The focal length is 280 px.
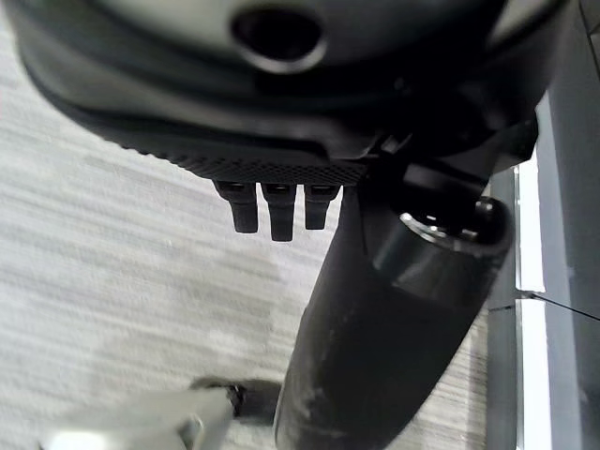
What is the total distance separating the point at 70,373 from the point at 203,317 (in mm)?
215

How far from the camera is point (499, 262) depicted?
0.222 feet

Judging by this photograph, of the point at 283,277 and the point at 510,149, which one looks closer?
the point at 510,149

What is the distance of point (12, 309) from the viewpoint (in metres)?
0.458

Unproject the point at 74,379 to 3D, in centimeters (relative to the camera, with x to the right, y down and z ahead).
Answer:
(-38.6, 23.3, 45.3)

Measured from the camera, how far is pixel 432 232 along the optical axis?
0.222ft

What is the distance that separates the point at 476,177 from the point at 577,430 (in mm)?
607

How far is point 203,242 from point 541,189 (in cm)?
69.0

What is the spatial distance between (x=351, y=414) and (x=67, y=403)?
0.573m

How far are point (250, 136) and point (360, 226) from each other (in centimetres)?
3.8

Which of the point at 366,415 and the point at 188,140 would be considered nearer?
the point at 188,140

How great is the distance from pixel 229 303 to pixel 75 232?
1.006 ft

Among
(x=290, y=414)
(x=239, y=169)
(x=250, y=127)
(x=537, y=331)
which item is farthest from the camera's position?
(x=537, y=331)

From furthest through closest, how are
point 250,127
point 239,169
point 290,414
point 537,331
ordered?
point 537,331 > point 290,414 > point 239,169 > point 250,127

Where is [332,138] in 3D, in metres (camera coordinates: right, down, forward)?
(0.004, -0.021, 0.063)

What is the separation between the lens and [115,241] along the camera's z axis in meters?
0.528

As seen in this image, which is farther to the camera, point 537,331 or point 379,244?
point 537,331

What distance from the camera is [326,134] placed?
6.2 cm

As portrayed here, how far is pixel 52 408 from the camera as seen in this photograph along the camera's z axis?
1.439ft

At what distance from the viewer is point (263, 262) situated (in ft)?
1.900

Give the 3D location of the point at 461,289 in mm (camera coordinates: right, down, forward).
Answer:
(36, 13, 70)

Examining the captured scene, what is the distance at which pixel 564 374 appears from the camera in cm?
45.9

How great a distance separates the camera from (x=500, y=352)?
58.0 cm
